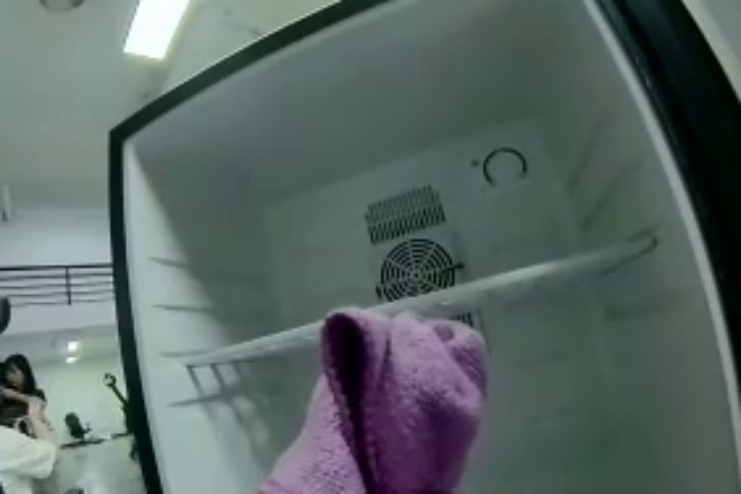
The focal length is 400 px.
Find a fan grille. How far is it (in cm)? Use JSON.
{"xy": [413, 271], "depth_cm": 43.1}
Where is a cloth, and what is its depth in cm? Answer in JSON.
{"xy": [387, 450], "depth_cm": 9.1}
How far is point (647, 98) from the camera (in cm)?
18.5
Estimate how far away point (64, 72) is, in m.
1.78
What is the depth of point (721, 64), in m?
0.12
